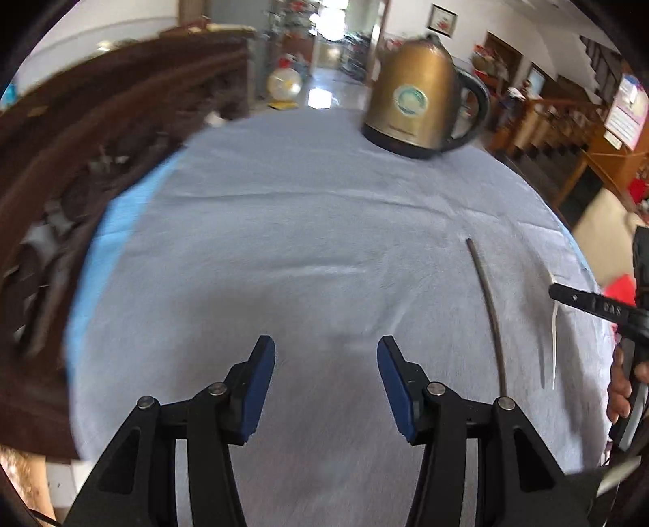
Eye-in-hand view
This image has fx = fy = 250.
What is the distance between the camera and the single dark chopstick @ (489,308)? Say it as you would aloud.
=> twenty-one centimetres
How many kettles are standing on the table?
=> There is one kettle on the table.
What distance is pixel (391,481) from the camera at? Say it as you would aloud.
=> twelve centimetres
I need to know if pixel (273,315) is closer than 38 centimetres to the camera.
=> yes
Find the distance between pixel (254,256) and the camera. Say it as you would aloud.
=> twenty-one centimetres
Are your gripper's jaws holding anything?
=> No, they're empty.
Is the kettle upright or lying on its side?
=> The kettle is standing upright.
